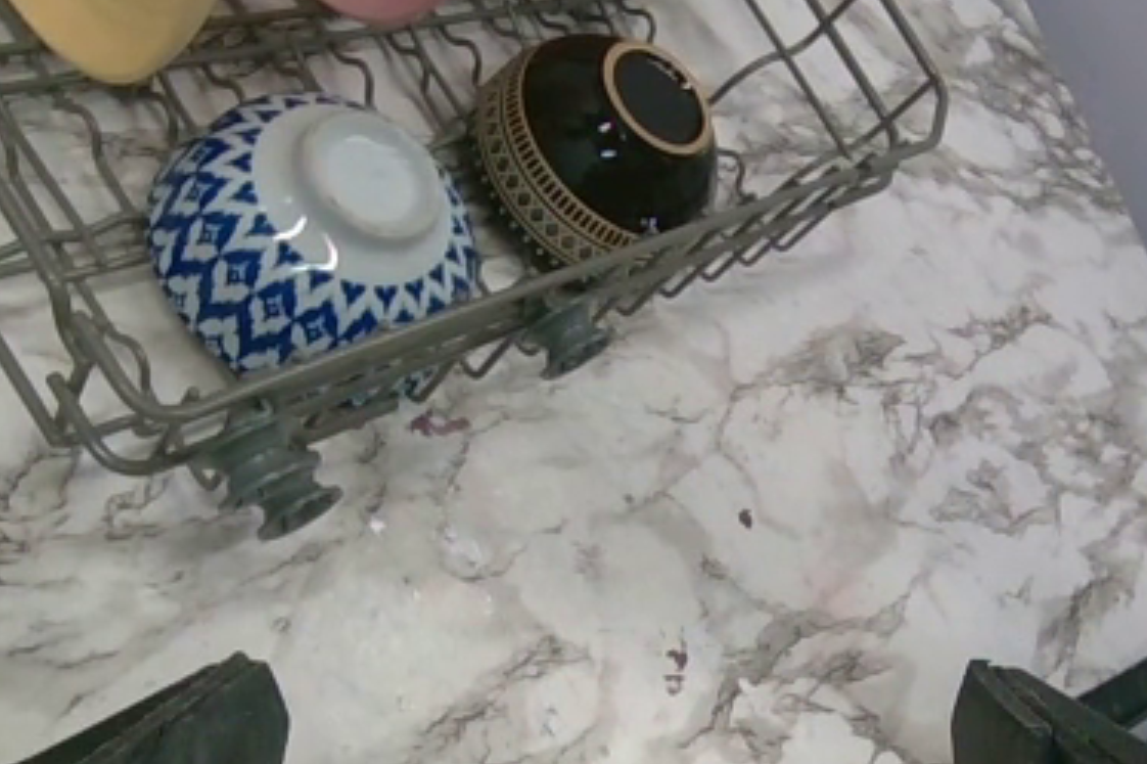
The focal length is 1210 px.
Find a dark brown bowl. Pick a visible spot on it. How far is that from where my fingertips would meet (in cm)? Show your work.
Where the fingertips would meet: pixel (614, 695), depth: about 14.9 cm
Dark brown bowl: pixel (593, 127), depth: about 47.0 cm
Ahead = object depth - fingertip depth = 47.0 - 14.9 = 32.1 cm
Right of the fingertips: about -2.3 cm
Down from the fingertips: about -18.2 cm
Distance = sqrt(ahead^2 + right^2 + down^2) = sqrt(32.1^2 + (-2.3)^2 + (-18.2)^2) = 37.0 cm
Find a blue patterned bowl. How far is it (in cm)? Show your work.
Pixel: (308, 228)
Opposite edges: (156, 270), (441, 175)
Apparent span = sqrt((441 - 156)^2 + (270 - 175)^2) = 300 px
Physical span: about 10.0 cm
Depth = focal length * physical span / apparent span = 1210 * 10.0 / 300 = 40.3 cm
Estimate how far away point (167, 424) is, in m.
0.300
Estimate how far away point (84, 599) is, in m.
0.367
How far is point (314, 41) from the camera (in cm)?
48.2
